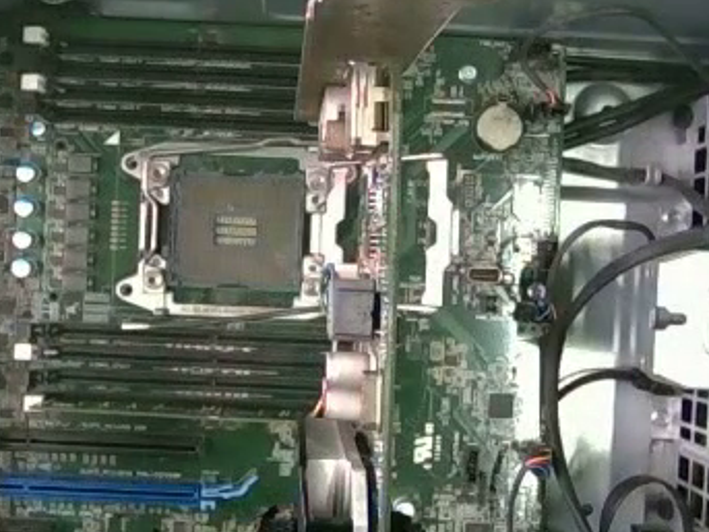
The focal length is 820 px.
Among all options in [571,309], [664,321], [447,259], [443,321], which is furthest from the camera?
[443,321]

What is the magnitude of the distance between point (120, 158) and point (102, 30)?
5.7 centimetres

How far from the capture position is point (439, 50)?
36.5cm

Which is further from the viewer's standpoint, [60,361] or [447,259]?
[60,361]

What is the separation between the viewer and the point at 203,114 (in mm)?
355

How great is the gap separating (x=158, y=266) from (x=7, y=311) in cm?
7.0

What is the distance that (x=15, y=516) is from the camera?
347 mm

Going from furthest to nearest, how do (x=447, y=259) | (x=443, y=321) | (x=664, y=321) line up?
1. (x=443, y=321)
2. (x=447, y=259)
3. (x=664, y=321)

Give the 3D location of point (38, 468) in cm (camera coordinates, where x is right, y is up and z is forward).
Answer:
(-14.0, -9.0, 34.7)

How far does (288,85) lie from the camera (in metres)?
0.358

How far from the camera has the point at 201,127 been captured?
1.164 feet

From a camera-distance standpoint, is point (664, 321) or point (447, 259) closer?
point (664, 321)

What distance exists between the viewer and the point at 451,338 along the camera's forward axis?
0.363 meters

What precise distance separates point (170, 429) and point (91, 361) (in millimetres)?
46

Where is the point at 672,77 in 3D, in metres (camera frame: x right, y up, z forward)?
(0.145, 0.086, 0.384)

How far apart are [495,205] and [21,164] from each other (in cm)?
20.8

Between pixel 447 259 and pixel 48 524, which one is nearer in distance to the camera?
pixel 447 259

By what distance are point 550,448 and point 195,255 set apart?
0.177m

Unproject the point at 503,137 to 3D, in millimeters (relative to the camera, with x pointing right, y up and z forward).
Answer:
(64, 55, 361)

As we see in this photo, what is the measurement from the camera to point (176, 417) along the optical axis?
0.351m

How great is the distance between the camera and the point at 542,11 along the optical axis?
0.334m

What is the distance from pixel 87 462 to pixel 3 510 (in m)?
0.044

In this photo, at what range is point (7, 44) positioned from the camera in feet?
1.147
